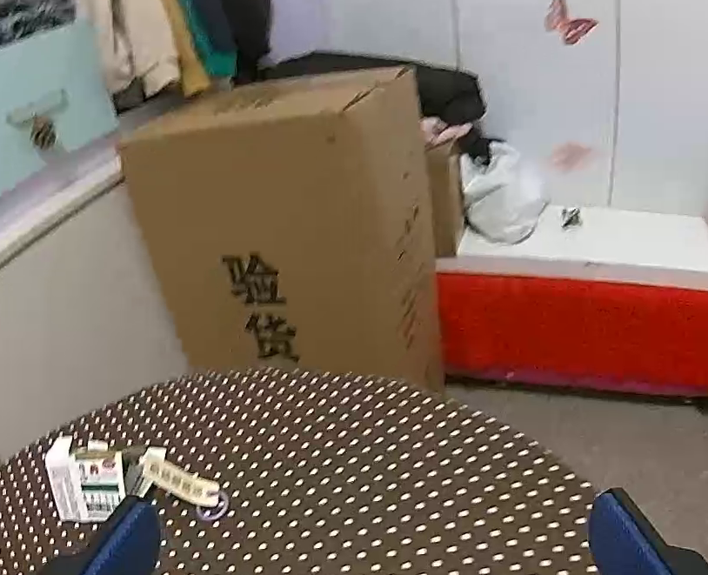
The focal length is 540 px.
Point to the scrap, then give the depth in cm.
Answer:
[177, 478], 31.9 cm

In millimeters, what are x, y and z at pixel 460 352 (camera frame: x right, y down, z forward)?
(256, 155, 1267)

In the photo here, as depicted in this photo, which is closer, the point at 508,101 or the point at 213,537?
the point at 213,537

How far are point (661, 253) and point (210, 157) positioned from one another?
969mm

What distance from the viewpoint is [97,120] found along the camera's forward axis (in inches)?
36.22

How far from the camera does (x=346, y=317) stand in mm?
877

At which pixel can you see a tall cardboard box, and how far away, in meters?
(303,236), 0.814 meters

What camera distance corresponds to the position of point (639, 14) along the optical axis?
40.40 inches

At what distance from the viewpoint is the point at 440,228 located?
3.863 ft

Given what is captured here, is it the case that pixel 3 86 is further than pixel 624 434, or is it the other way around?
pixel 624 434

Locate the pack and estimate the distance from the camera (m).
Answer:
[90,479], 0.314 m

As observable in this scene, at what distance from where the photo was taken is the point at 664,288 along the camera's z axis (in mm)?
1037

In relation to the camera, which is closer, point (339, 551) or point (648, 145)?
point (339, 551)

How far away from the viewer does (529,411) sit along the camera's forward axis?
49.96 inches

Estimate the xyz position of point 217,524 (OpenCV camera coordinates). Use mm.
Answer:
(-89, 149, 311)

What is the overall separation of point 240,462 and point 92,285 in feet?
2.067

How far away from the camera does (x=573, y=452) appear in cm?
113.3

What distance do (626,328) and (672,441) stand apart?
319 millimetres

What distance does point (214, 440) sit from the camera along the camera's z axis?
14.84 inches

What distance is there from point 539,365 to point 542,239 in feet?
0.984
